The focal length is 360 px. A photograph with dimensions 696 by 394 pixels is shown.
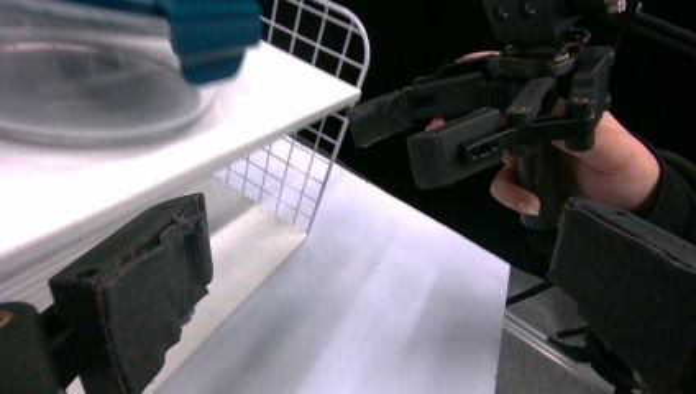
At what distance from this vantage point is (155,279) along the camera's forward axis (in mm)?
69

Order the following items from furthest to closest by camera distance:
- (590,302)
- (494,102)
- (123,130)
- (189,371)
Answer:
(189,371) → (494,102) → (123,130) → (590,302)

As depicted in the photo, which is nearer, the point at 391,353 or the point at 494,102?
the point at 494,102

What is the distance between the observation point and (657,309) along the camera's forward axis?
0.065m

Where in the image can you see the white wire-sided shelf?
(271, 84)

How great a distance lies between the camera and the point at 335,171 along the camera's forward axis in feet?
1.860

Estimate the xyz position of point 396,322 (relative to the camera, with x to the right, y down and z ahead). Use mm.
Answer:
(52, 134, 382)

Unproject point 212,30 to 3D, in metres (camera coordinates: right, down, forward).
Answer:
(-0.055, -0.068, 0.144)

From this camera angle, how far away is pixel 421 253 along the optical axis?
0.483 metres

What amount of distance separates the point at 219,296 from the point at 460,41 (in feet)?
3.310

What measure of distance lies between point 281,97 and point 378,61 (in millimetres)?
999

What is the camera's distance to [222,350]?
0.300 metres

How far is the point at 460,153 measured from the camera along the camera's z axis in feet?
0.480

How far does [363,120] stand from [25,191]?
0.161 metres

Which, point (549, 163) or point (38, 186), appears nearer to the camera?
point (38, 186)

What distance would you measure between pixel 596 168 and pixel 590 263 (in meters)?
0.176

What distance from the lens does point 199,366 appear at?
0.285m

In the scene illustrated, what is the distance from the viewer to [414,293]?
423mm
